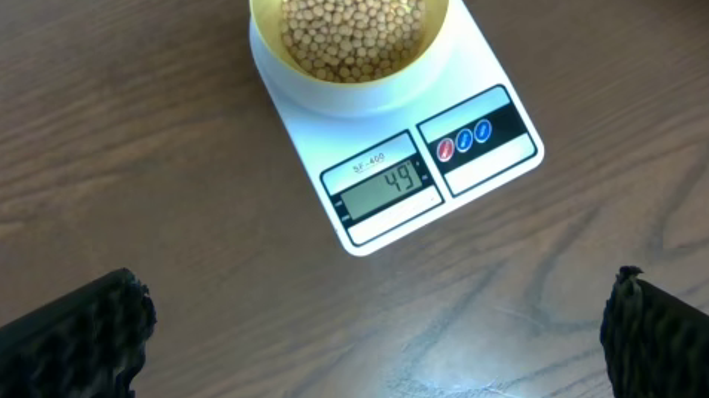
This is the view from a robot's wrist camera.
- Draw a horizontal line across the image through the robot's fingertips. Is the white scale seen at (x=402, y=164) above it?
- yes
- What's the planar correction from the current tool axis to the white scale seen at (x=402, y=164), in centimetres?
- right by 1.4 cm / down by 8.7 cm
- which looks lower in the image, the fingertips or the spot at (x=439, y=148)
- the fingertips
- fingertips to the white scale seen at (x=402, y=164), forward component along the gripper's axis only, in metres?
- 0.212 m
